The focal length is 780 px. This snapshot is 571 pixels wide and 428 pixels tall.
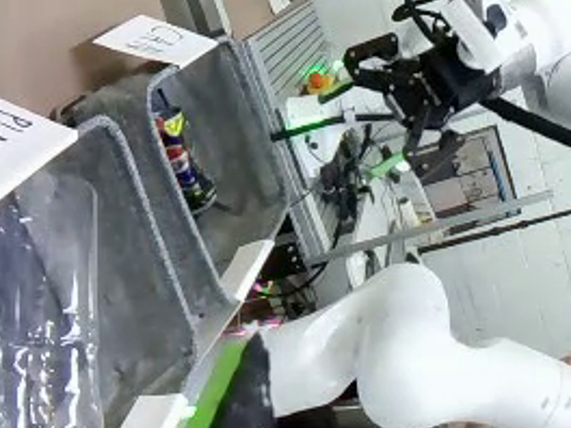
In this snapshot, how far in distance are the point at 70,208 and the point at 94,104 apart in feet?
0.374

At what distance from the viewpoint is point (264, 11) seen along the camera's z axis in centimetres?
204.6

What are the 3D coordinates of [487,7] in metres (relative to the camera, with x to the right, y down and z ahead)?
(0.196, -0.204, 0.735)

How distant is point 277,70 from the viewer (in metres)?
2.085

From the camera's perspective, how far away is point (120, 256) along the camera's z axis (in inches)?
25.28

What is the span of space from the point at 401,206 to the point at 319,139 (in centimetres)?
77.2

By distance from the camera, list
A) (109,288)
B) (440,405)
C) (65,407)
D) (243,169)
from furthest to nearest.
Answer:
1. (243,169)
2. (440,405)
3. (109,288)
4. (65,407)

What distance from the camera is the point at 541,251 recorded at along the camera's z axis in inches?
143.93

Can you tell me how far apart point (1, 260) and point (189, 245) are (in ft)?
0.596

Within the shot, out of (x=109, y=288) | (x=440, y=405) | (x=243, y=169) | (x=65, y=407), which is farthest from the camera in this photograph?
(x=243, y=169)

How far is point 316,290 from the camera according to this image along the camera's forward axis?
2267 millimetres

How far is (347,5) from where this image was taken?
3396 mm

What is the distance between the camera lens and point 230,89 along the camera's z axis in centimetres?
92.7

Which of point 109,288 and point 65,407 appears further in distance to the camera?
point 109,288

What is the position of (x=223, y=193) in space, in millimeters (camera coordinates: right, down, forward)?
(-77, -25, 971)

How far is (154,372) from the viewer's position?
651 mm

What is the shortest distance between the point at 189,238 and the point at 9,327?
0.192 m

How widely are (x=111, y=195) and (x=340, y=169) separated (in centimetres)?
167.3

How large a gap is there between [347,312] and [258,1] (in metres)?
1.280

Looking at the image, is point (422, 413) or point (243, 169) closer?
point (422, 413)

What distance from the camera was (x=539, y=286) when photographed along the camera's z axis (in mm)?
3726

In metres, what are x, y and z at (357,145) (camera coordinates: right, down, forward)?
(0.225, -0.213, 2.443)
